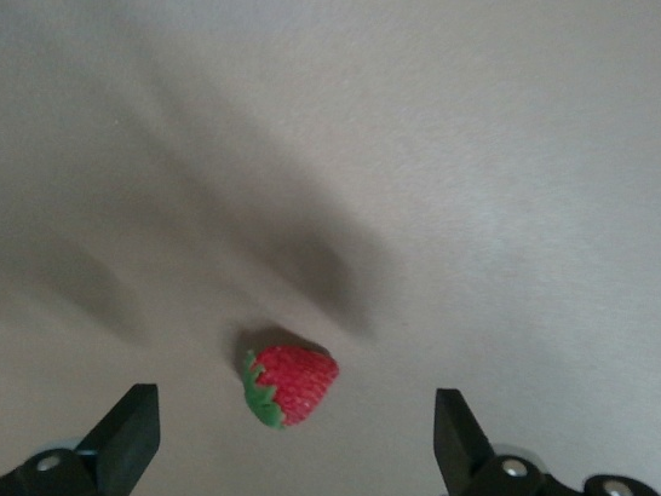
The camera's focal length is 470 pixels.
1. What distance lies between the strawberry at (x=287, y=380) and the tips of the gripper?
roughly 13 mm
